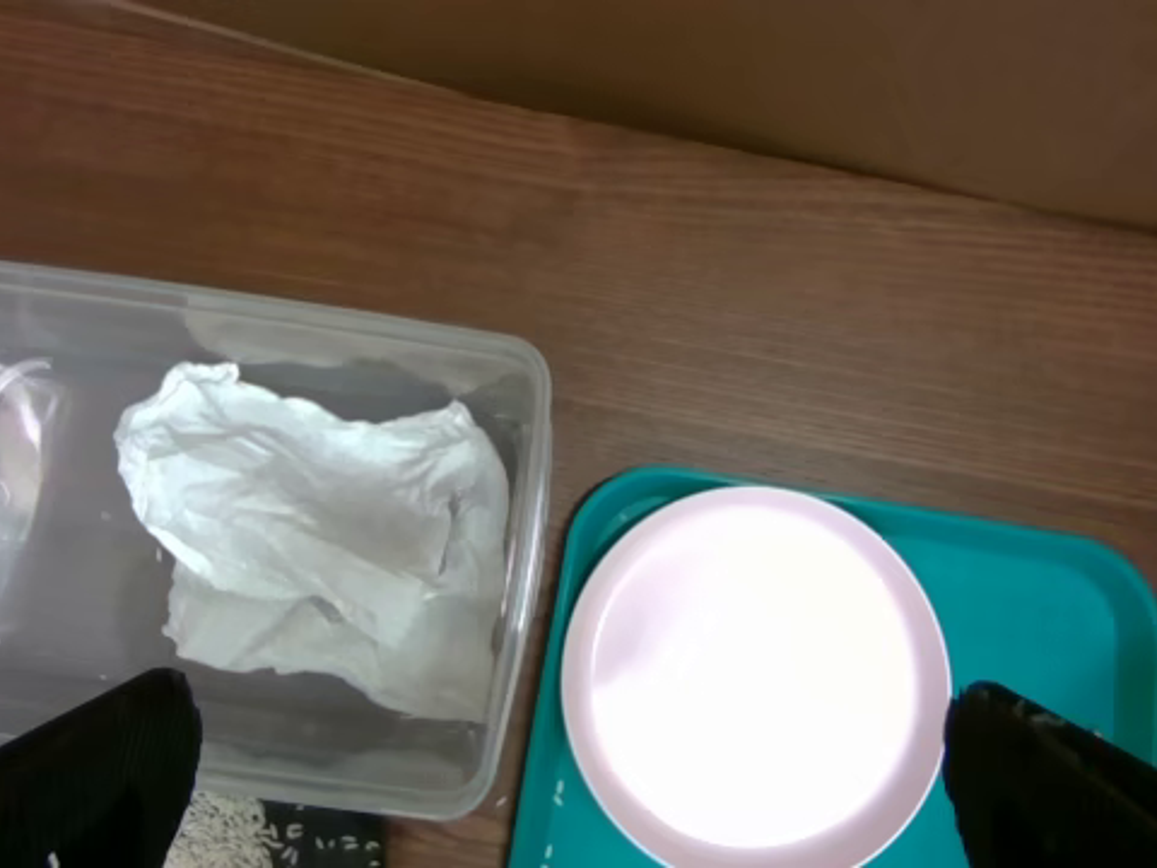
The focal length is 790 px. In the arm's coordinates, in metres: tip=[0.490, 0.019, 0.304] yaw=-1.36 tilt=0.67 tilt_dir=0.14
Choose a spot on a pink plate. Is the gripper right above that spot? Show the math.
Pink plate: pixel (758, 659)
Spot straight below the gripper: (540, 630)
Gap right in the picture ≈ 0.110 m
Gap up in the picture ≈ -0.013 m
Picture right, in the arm's axes = (cos(yaw), sin(yaw)) = (cos(-1.36), sin(-1.36)) = (0.209, -0.978)
Picture up, in the arm's axes = (-sin(yaw), cos(yaw)) = (0.978, 0.209)
Move = gap right × picture right + gap up × picture up = 0.110 × (0.209, -0.978) + (-0.013) × (0.978, 0.209) = (0.010, -0.110) m
Goal = tip + move = (0.490, 0.019) + (0.010, -0.110) = (0.500, -0.091) m
Distance to move = √(0.010² + (-0.110)²) = 0.110 m
Lined up (within 0.02 m)? 0.110 ≥ 0.02, so no
